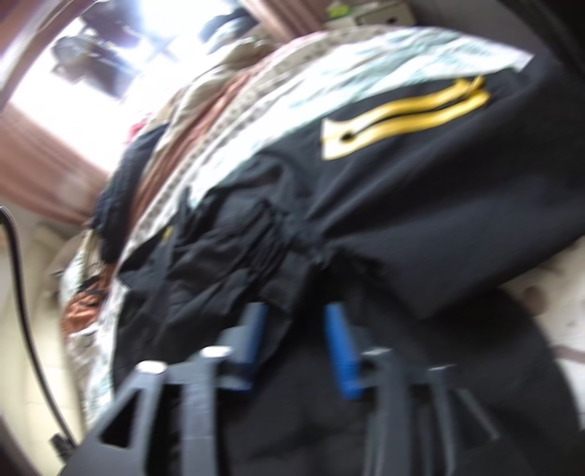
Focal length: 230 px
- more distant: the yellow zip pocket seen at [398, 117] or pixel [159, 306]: Pixel [159, 306].
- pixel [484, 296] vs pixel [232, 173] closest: Pixel [484, 296].
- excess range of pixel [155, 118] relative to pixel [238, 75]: 0.424 m.
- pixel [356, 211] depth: 0.135 m.
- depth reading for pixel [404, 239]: 0.103 m.
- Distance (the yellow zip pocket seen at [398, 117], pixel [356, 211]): 0.109 m.
